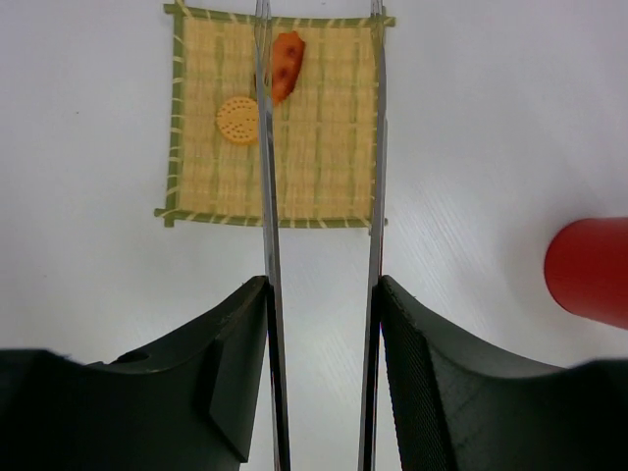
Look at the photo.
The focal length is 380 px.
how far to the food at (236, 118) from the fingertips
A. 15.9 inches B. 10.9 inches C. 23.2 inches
B
